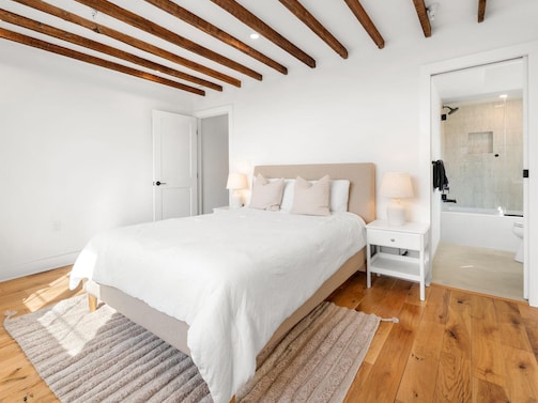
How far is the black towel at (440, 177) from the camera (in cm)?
351.2
